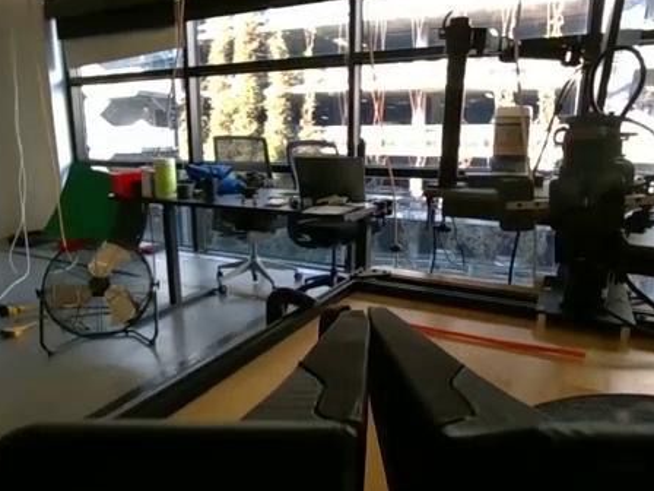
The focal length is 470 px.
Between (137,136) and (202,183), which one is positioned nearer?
(202,183)

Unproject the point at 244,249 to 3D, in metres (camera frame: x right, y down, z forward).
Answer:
(-0.670, 0.031, 3.822)

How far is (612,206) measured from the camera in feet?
1.758

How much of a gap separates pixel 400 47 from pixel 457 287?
2.731 m

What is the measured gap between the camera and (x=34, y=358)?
2.194 m

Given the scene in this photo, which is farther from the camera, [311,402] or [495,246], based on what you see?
[495,246]

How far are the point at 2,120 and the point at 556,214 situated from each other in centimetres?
469.2

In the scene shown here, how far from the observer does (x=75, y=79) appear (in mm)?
4223

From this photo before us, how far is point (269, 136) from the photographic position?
11.980 feet

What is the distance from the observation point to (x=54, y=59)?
4203 mm

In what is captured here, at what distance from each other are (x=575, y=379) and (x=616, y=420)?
0.307 feet

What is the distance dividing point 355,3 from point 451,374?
356.2cm

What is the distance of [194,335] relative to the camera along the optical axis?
2496 mm

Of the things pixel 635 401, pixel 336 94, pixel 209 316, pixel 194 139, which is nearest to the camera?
pixel 635 401

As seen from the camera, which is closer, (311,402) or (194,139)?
(311,402)

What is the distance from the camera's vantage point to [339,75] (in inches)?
132.41

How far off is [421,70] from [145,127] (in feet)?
7.691

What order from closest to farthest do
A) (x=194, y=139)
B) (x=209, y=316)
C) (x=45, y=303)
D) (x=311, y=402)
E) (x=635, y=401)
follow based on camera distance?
(x=311, y=402)
(x=635, y=401)
(x=45, y=303)
(x=209, y=316)
(x=194, y=139)

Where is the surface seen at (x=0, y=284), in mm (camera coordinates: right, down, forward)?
(-2223, 264, 3156)

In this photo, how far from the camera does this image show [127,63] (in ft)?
13.012

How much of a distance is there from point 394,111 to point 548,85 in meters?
0.974

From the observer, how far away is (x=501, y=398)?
65mm

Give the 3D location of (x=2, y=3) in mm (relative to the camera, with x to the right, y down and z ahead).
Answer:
(-2703, -2009, 3859)
